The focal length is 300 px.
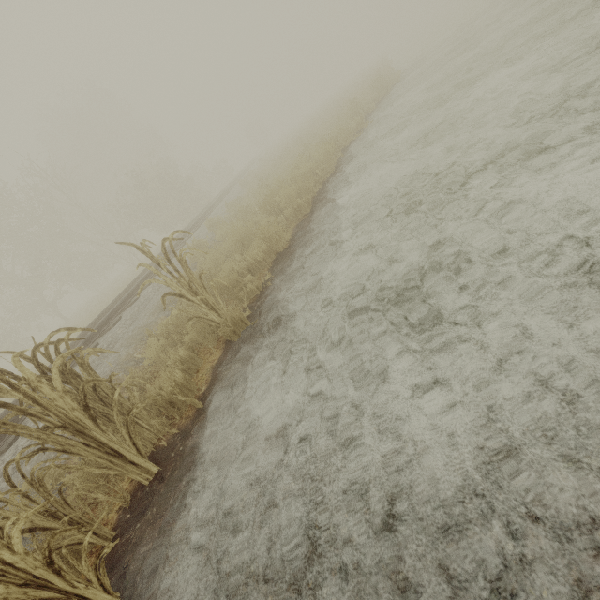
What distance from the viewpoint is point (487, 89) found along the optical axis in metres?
5.86

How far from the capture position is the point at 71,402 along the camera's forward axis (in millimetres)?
2613

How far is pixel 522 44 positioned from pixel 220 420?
9558 millimetres

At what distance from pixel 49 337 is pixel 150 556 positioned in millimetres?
2125

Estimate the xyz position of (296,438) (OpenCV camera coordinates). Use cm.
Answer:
(-3, 110, 238)

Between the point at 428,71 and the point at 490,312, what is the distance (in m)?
13.0

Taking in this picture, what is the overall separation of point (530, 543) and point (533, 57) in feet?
25.4

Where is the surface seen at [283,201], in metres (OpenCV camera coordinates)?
(-0.37, -2.23, 6.78)

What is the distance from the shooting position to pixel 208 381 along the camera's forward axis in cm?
375

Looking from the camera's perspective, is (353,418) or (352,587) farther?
(353,418)

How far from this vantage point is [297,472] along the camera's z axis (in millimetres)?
2150

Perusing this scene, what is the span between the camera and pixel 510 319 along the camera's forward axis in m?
2.08

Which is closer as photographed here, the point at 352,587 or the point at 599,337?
the point at 352,587

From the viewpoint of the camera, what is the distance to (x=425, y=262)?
121 inches

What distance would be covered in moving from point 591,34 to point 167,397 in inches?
323

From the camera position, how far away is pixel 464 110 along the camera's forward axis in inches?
228

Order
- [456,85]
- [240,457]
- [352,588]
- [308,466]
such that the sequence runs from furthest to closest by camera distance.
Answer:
[456,85] > [240,457] > [308,466] > [352,588]

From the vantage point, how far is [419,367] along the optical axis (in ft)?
7.27

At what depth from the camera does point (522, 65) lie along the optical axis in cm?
562

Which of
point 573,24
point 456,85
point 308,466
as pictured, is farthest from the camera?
point 456,85

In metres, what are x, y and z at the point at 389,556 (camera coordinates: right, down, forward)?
(0.45, 1.29, 1.51)

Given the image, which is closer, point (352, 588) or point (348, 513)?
point (352, 588)
